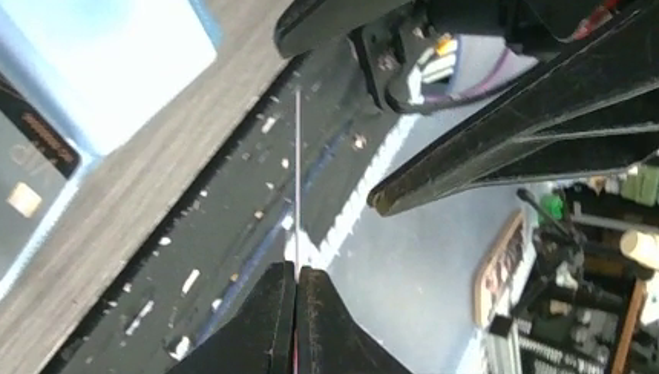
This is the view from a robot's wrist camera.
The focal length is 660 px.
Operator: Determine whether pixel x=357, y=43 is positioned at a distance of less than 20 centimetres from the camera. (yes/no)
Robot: no
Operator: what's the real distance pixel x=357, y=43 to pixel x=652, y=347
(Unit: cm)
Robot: 298.7 centimetres
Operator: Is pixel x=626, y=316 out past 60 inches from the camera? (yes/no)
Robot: yes
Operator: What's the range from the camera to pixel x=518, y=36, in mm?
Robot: 423 millimetres
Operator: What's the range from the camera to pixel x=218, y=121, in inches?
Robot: 12.4 inches
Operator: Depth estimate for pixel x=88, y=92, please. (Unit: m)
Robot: 0.232 metres
